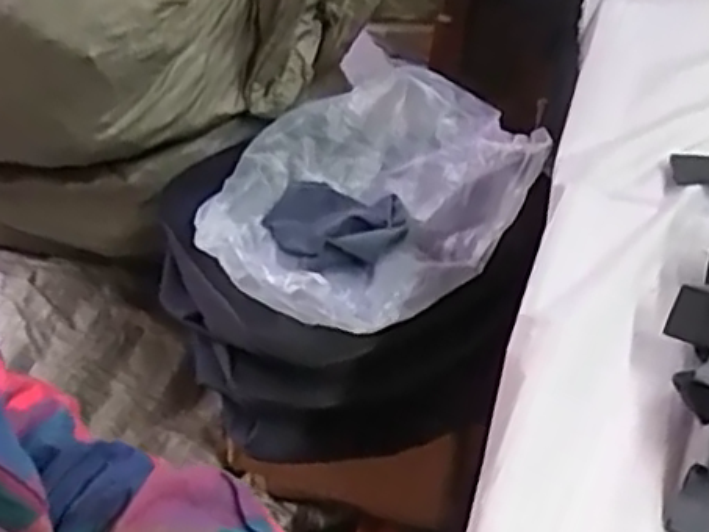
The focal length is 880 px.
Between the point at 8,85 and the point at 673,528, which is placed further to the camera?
the point at 8,85

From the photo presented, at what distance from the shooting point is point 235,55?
1.226m

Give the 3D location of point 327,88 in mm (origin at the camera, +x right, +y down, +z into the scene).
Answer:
(-39, -260, 1294)

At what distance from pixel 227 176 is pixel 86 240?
0.380 metres

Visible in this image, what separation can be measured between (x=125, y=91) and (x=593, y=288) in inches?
26.79

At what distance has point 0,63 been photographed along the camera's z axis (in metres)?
1.039

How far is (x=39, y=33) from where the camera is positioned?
1026mm

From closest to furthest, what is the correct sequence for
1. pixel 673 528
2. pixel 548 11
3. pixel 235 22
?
pixel 673 528 < pixel 235 22 < pixel 548 11

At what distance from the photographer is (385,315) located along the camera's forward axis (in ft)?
3.050

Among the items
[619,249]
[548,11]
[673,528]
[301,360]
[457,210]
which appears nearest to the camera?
[673,528]

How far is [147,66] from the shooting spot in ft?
3.622

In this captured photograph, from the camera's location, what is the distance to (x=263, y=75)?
1.224 metres

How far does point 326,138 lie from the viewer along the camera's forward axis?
1142 millimetres

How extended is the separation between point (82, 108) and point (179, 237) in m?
0.188

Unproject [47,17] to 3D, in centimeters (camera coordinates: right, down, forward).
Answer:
(-35.0, -28.3, 102.1)

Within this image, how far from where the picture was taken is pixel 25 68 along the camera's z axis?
1040 mm

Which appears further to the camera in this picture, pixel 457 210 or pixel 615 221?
pixel 457 210

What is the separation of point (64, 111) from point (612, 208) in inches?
26.30

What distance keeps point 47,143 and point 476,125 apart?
1.760ft

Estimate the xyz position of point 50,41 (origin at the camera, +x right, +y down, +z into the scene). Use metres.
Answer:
(-0.348, -0.258, 1.027)

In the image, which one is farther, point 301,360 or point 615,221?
point 301,360

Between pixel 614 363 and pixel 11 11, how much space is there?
0.799 metres

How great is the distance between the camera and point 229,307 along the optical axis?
99.4 centimetres
